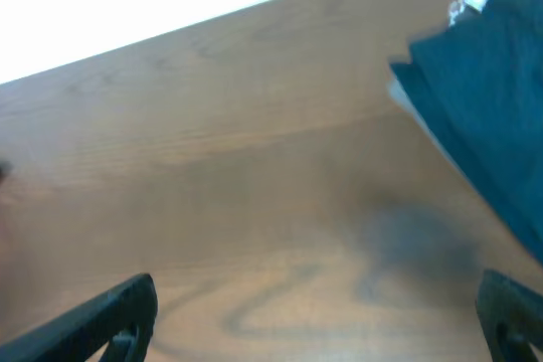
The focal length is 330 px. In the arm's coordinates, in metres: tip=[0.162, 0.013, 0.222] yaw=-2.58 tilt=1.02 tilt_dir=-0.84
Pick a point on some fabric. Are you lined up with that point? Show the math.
Fabric: pixel (519, 81)
Spot straight below the gripper: (383, 359)
Error right in the image ≈ 0.177 m
Error up in the image ≈ 0.260 m
Image right, in the arm's axes = (cos(yaw), sin(yaw)) = (cos(-2.58), sin(-2.58)) = (-0.846, -0.533)
Image up, in the arm's axes = (-sin(yaw), cos(yaw)) = (0.533, -0.846)
Move = error right × image right + error up × image up = 0.177 × (-0.846, -0.533) + 0.260 × (0.533, -0.846) = (-0.011, -0.314) m
New position = tip + move = (0.162, 0.013) + (-0.011, -0.314) = (0.151, -0.301) m
Length of the move = √((-0.011)² + (-0.314)²) = 0.314 m
Lined up (within 0.02 m)? 0.314 ≥ 0.02, so no
